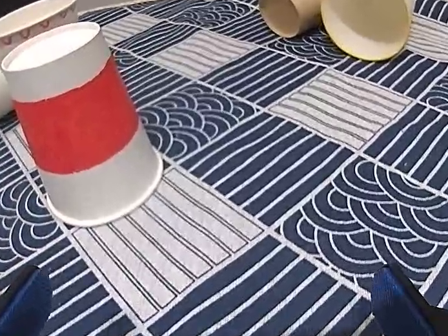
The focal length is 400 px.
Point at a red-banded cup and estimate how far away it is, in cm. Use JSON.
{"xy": [97, 162], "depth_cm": 19.1}
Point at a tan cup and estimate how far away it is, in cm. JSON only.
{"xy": [291, 5], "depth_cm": 32.0}
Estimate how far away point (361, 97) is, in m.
0.26
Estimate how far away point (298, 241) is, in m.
0.18
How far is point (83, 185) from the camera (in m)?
0.20
